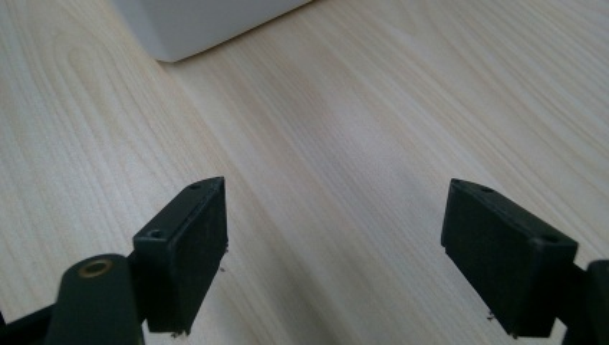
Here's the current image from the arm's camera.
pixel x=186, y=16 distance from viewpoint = 139 mm
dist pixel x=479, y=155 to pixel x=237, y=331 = 145 mm
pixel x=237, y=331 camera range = 126 mm
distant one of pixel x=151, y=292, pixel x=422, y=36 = pixel x=422, y=36
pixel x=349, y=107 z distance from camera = 167 mm
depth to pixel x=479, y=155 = 164 mm
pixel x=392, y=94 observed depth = 173 mm
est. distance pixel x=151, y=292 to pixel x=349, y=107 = 131 mm
